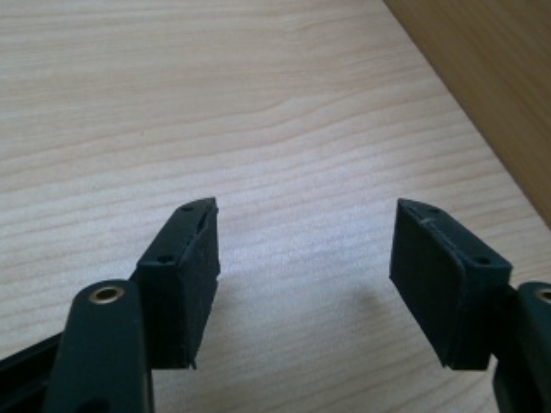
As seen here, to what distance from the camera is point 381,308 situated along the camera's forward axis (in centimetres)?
11.3

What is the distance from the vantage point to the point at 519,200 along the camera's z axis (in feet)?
0.446

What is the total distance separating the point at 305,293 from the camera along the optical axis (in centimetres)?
11.5

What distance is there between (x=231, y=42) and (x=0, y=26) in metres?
0.115

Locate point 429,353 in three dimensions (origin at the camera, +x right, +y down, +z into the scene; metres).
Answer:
(0.044, 0.042, 0.107)

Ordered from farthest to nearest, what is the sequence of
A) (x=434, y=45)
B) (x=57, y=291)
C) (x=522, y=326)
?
(x=434, y=45), (x=57, y=291), (x=522, y=326)

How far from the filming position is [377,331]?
110 millimetres

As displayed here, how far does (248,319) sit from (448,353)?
0.056 metres

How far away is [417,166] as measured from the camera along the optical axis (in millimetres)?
143

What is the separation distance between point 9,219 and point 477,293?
0.140m

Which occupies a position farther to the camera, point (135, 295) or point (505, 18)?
point (505, 18)

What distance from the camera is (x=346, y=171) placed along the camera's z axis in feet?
0.461

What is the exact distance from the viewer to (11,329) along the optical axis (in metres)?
0.106

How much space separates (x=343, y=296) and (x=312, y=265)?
14mm

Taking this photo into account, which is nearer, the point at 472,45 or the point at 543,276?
the point at 543,276

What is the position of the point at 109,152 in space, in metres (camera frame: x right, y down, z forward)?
(-0.063, -0.021, 0.141)

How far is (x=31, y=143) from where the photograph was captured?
0.143 metres

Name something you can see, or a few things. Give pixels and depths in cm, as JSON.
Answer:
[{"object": "box wall", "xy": [543, 110], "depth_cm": 12.3}]
